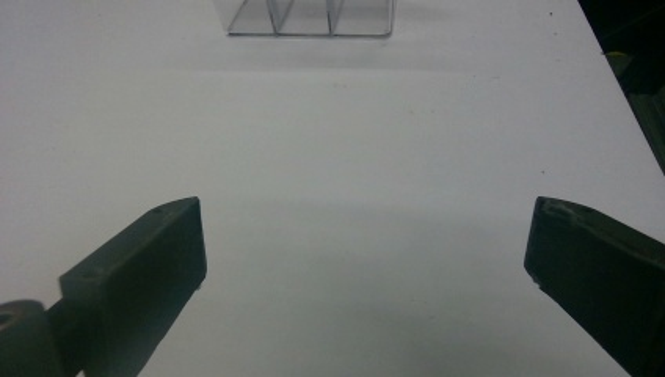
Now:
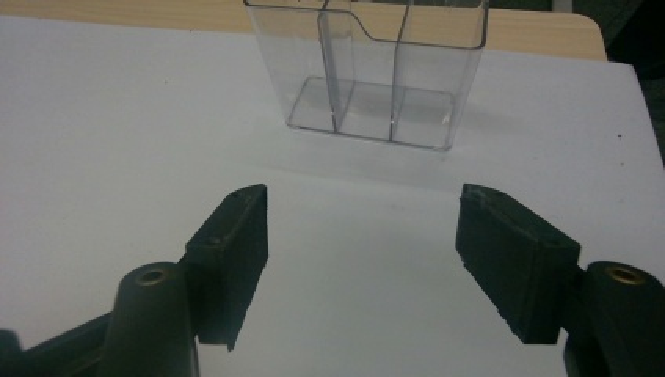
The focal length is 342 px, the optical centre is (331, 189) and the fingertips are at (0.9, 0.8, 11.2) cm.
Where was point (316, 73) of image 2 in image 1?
out of view
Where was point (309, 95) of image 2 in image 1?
out of view
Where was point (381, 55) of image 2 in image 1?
out of view
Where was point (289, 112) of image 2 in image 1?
[229, 22]
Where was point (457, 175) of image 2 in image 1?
[399, 56]
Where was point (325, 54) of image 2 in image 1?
out of view
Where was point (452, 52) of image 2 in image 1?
out of view
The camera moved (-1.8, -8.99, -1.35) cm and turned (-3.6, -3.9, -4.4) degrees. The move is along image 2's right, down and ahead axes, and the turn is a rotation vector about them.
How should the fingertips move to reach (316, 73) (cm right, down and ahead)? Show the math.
Match in image 1: out of view, so can't triangulate
Depth by eye ≈ 20.8 cm
Right of the camera = (x - centre x) * depth / focal length = (316 - 331) * 20.8 / 342 = -0.9 cm
Down from the camera = (y - centre y) * depth / focal length = (73 - 189) * 20.8 / 342 = -7.1 cm
From the fingertips = (right, down, depth) - fingertips = (-0.9, -7.1, 20.8) - (0.9, 0.8, 11.2) = (-1.8, -7.9, 9.6) cm
Would the fingertips close on that exact spot? no
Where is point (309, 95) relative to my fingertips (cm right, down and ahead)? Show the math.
Match in image 1: out of view, so can't triangulate
Depth by eye ≈ 23.0 cm
Right of the camera = (x - centre x) * depth / focal length = (309 - 331) * 23.0 / 342 = -1.5 cm
Down from the camera = (y - centre y) * depth / focal length = (95 - 189) * 23.0 / 342 = -6.3 cm
From the fingertips = (right, down, depth) - fingertips = (-1.5, -6.3, 23.0) - (0.9, 0.8, 11.2) = (-2.4, -7.1, 11.8) cm
Would the fingertips close on that exact spot? no
